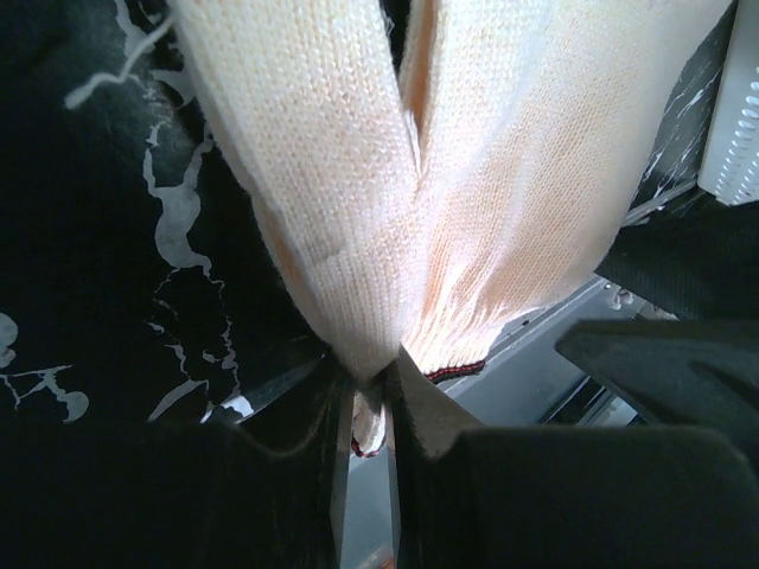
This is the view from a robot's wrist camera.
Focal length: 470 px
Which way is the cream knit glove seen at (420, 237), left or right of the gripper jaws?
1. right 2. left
1. right
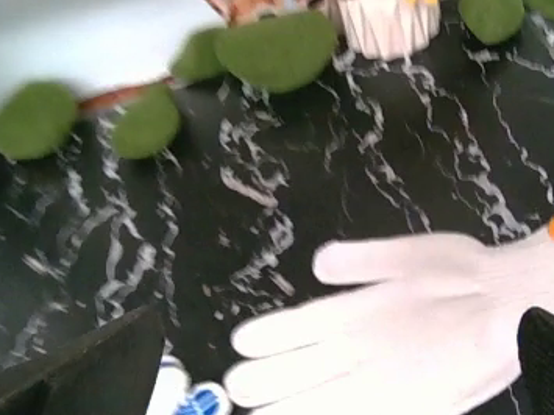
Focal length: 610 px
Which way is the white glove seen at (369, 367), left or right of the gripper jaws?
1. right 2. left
1. right
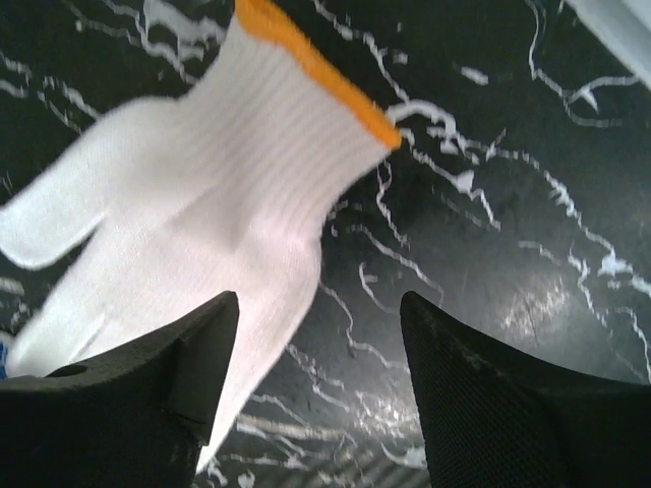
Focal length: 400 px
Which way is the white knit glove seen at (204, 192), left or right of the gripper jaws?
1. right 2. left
2. left
